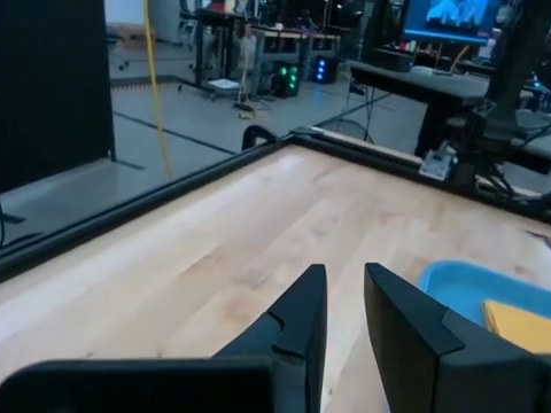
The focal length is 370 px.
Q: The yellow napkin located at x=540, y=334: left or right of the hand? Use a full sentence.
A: The side of the gripper that the yellow napkin located at x=540, y=334 is on is the right.
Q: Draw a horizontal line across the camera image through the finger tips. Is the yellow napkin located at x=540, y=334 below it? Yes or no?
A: Yes.
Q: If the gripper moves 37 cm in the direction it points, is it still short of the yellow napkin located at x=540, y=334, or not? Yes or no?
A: No.
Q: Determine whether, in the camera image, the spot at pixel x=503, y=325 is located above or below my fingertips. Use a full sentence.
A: The spot at pixel x=503, y=325 appears below the fingertips in the camera image.
